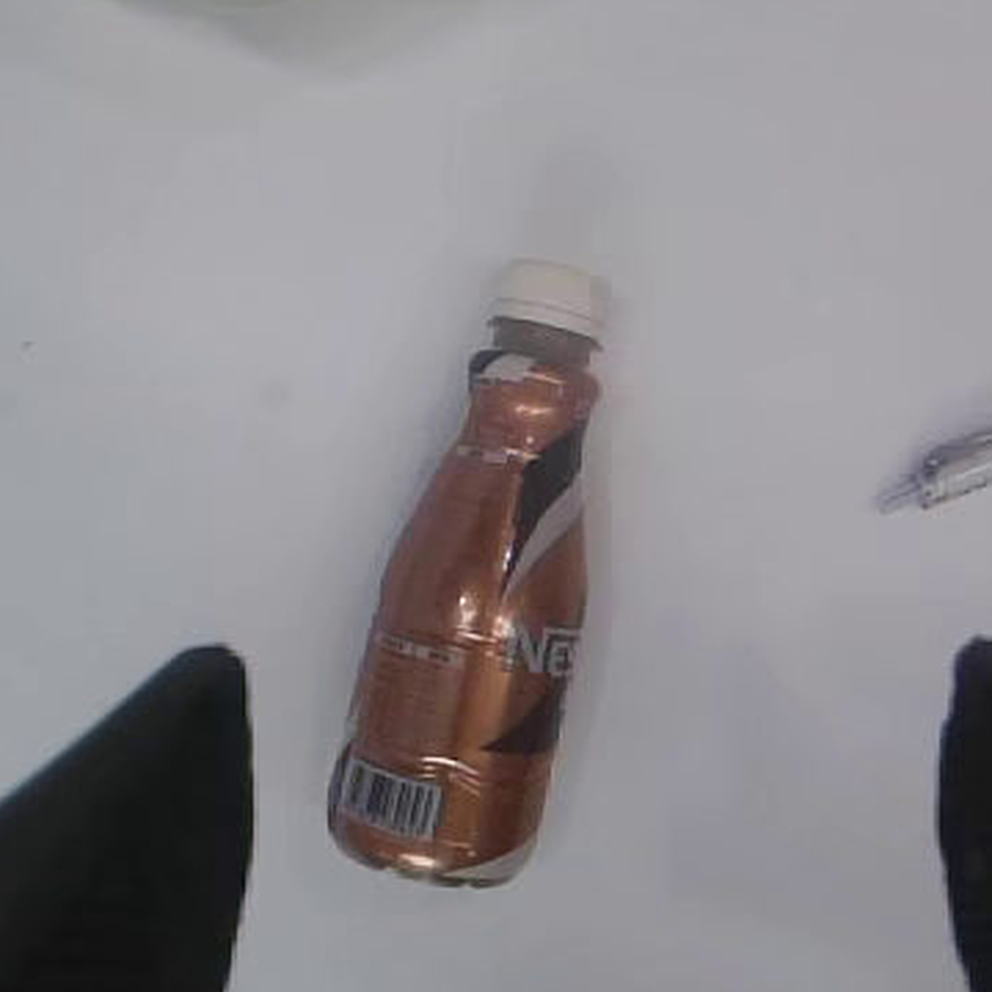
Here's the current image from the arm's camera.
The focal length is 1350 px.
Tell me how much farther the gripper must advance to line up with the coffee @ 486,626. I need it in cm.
Looks like 20.3 cm.

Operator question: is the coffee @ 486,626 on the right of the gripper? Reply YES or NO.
NO

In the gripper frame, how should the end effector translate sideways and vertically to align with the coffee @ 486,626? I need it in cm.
You'd move 2.5 cm left and 11.1 cm down.

